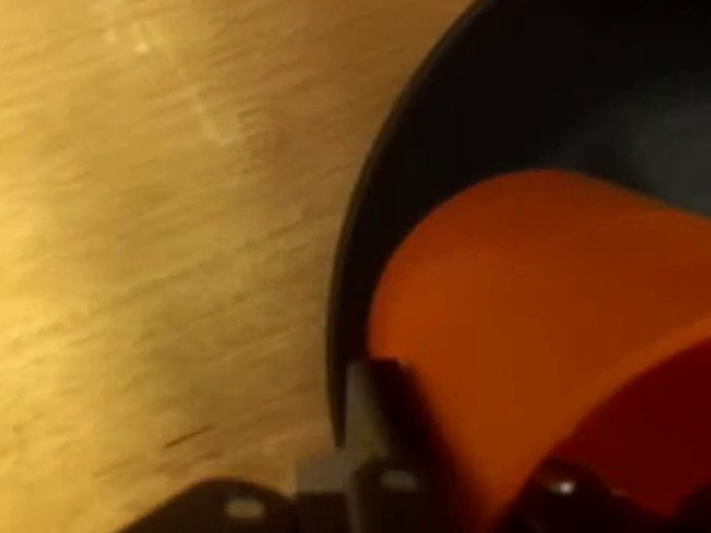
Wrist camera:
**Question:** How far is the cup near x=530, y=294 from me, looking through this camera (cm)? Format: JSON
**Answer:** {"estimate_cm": 15.4}

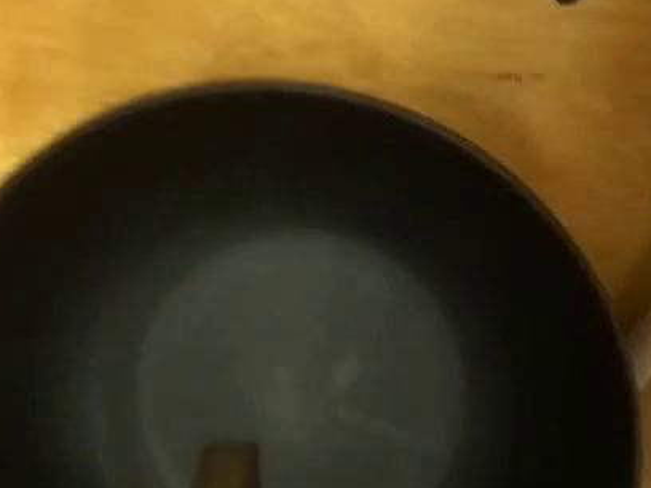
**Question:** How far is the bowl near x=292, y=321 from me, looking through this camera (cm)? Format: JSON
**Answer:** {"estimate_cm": 32.8}

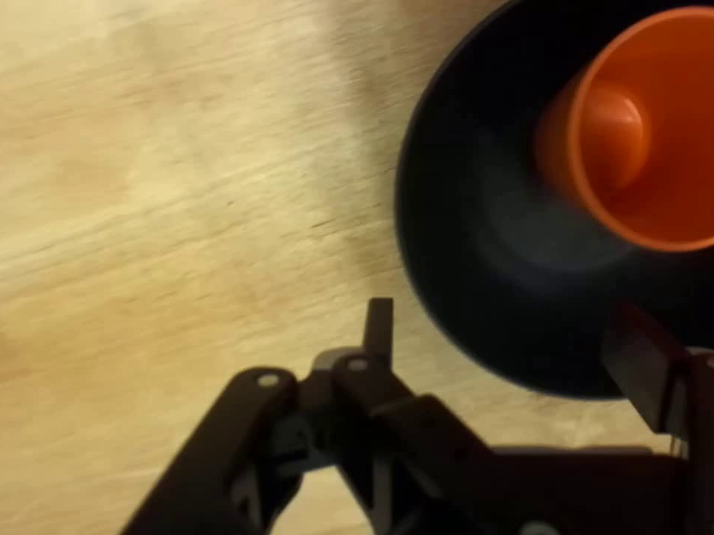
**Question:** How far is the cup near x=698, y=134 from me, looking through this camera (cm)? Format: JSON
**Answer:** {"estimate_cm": 21.1}

